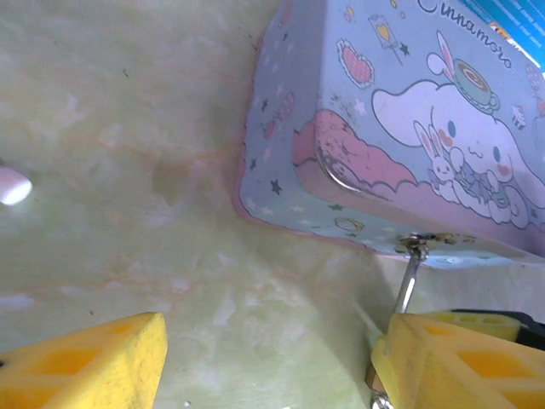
**Question:** Estimate the distance from the camera to the spot at [295, 335]. Give it in inches. Digits only.
**Answer:** 6.7

**Question:** camera to the spot at [241, 354] distance pls
Give it in inches. Digits only.
**Answer:** 6.0

**Question:** Which is farther out, the spot at [121, 302] or the spot at [178, 129]?
**Answer:** spot at [178, 129]

**Question:** depth from camera for the spot at [137, 77]
Give it in inches. Digits only.
**Answer:** 6.3

**Question:** How far apart, point to point, are the spot at [117, 376] and the spot at [183, 181]? Give it in inches. Digits only.
**Answer:** 4.0

**Question:** Checking: how far is the spot at [117, 376] from my camera right now? Give it in inches. Digits only.
**Answer:** 2.7

